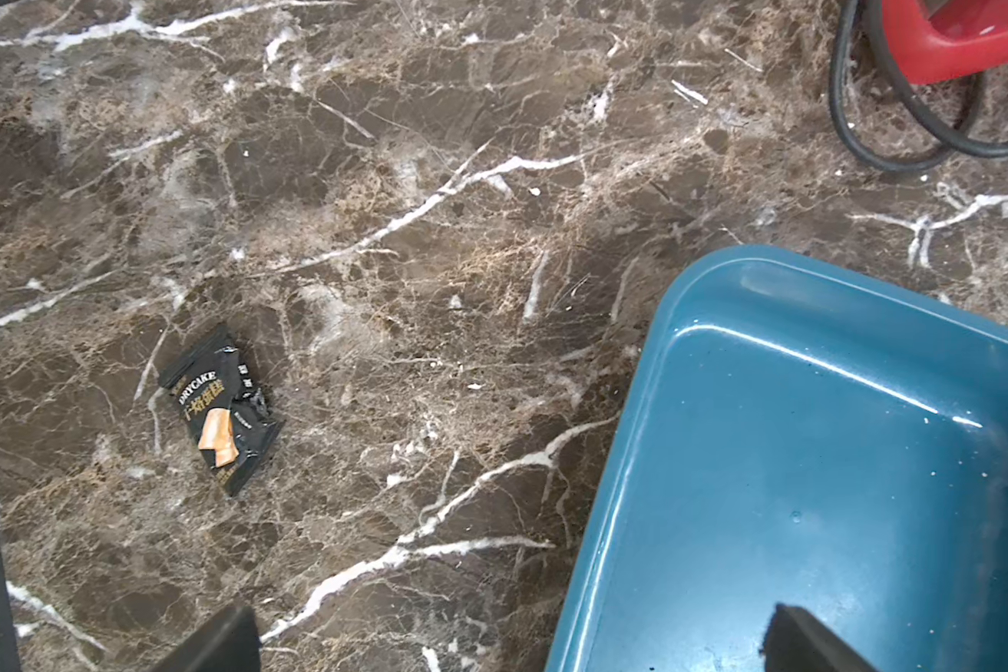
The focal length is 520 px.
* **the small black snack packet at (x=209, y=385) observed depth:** 28.6 cm
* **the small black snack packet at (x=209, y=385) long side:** 7.6 cm
